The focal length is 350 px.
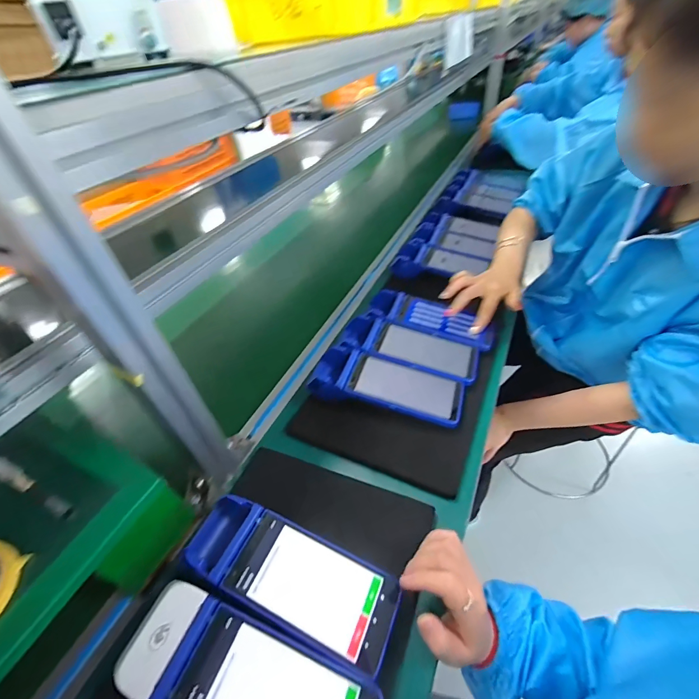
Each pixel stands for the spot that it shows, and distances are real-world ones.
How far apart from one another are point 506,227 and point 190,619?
77.7 centimetres

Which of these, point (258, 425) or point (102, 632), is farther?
point (258, 425)

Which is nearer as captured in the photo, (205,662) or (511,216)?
(205,662)

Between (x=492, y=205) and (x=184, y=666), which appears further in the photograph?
(x=492, y=205)

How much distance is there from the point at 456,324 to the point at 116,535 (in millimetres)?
530

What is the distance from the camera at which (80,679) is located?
0.340 meters

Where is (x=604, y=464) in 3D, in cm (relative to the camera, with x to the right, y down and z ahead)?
(84.9, 38.2, 116.2)

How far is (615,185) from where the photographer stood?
1.761ft

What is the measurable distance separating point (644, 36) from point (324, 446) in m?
0.568

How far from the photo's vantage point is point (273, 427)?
1.729 ft

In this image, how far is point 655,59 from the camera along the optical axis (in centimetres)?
34.5

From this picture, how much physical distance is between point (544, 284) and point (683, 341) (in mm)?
357

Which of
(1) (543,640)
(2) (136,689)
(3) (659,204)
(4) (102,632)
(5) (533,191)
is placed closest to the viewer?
(2) (136,689)

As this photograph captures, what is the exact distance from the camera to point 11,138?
0.197 m

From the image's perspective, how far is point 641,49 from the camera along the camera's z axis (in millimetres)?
351

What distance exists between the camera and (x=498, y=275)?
58.2 cm

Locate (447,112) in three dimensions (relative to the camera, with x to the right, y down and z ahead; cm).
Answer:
(51.5, -124.8, 183.8)

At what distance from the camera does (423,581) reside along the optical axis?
0.298 meters

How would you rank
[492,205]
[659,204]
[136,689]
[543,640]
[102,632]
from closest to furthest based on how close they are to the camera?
[136,689] → [543,640] → [102,632] → [659,204] → [492,205]

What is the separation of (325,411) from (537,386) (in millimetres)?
514

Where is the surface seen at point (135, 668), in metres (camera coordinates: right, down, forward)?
(-0.175, 0.261, 0.285)

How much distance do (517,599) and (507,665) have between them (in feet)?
0.174

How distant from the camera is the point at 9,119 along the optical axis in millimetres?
194
